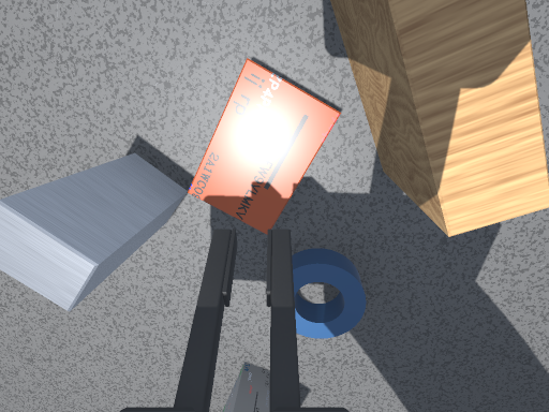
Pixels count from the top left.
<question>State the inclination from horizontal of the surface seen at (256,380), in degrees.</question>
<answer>About 90 deg</answer>
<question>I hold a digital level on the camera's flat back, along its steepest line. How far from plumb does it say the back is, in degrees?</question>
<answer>About 68 deg</answer>
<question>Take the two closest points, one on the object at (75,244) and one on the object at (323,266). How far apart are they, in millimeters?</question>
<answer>About 79 millimetres</answer>
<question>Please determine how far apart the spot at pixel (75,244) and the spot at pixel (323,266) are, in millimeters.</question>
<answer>About 125 millimetres</answer>
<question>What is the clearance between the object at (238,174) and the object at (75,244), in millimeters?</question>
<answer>About 4 millimetres</answer>
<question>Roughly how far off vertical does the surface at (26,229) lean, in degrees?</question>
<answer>About 89 deg</answer>
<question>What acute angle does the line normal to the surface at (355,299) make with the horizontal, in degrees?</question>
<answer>About 90 deg</answer>
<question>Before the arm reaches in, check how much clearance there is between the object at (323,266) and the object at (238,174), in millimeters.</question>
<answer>About 25 millimetres</answer>
